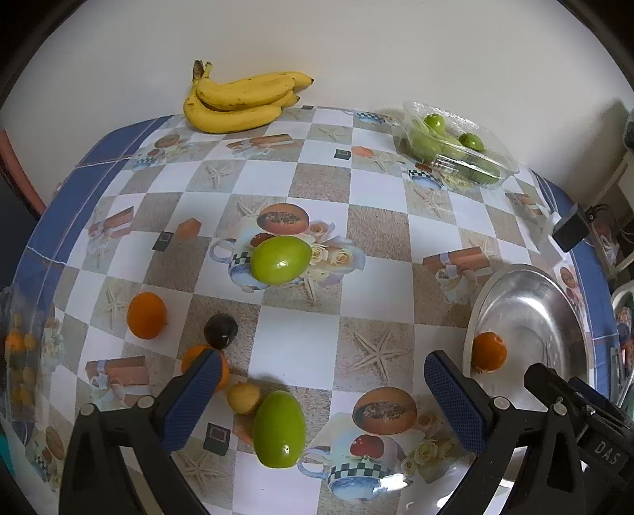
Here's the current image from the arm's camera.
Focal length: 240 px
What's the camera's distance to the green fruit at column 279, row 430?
13.0 cm.

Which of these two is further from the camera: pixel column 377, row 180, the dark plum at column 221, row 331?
Pixel column 377, row 180.

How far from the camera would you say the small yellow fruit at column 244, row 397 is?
14.6 cm.

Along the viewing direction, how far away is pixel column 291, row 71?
29.5 cm.

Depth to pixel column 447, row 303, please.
20.7 cm.

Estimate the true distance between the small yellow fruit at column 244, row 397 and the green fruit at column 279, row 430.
3.4 cm.

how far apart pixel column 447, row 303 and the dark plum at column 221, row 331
19.7 cm.

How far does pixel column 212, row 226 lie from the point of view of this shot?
22.9 cm.

